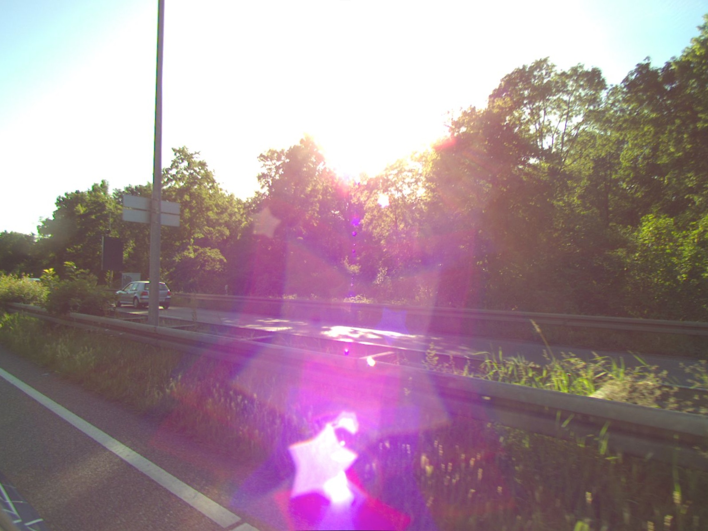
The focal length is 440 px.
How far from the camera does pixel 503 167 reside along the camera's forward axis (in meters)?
16.7

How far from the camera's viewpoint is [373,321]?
16506 millimetres

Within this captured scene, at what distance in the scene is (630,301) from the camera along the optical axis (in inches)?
550

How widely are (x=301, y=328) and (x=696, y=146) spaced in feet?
66.4

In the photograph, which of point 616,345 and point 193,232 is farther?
point 193,232

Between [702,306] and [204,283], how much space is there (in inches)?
1128

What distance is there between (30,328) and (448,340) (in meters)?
10.2

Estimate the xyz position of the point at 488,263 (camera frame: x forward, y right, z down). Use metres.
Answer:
(19.36, 5.86, -0.07)

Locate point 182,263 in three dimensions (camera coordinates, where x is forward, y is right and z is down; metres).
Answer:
(35.05, -13.68, -0.20)

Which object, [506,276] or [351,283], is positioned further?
[351,283]

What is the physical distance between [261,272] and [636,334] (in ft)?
72.4

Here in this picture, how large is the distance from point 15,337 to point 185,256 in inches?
1282

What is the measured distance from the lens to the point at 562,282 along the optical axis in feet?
49.9

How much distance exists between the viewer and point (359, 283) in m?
25.0

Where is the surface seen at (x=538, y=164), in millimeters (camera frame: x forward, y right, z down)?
(19472, 8088, -4287)

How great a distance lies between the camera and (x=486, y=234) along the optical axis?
1683cm

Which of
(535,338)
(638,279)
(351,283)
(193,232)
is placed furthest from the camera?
(193,232)

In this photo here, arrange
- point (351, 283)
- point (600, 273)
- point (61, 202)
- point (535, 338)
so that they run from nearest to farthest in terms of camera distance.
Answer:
point (535, 338) < point (600, 273) < point (351, 283) < point (61, 202)

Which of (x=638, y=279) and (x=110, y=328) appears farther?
(x=638, y=279)

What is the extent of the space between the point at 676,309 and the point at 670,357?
14.2 ft

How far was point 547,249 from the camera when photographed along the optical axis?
15758 mm

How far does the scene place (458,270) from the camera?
18308 millimetres

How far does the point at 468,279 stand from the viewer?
701 inches
